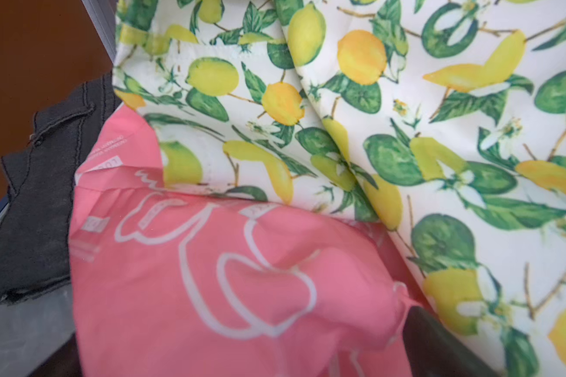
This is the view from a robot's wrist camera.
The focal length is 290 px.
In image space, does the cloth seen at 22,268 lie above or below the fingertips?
The cloth seen at 22,268 appears above the fingertips in the camera image.
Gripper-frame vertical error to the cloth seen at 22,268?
Move the gripper 4.2cm down.
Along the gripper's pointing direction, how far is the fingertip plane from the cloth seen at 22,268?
Looks like 6.5cm.
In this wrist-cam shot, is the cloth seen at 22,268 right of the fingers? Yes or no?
No.
